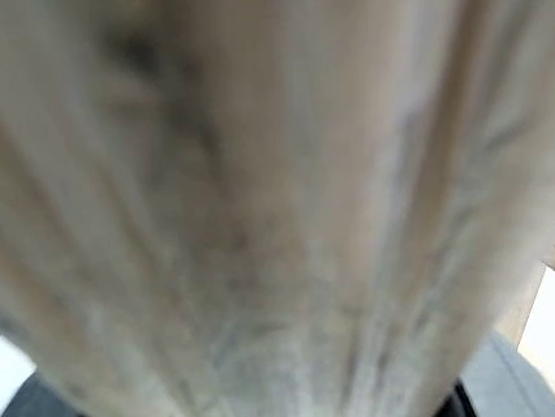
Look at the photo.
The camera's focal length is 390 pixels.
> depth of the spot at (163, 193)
It's about 4.4 centimetres away.
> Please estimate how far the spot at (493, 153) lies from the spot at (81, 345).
5.6 centimetres
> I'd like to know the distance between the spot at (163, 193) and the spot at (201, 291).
Estimated: 1.3 centimetres.
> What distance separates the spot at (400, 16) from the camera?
3.9 centimetres from the camera.
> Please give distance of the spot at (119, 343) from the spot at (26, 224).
Straight line: 1.9 centimetres.
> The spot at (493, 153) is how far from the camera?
I'd say 4.4 centimetres.
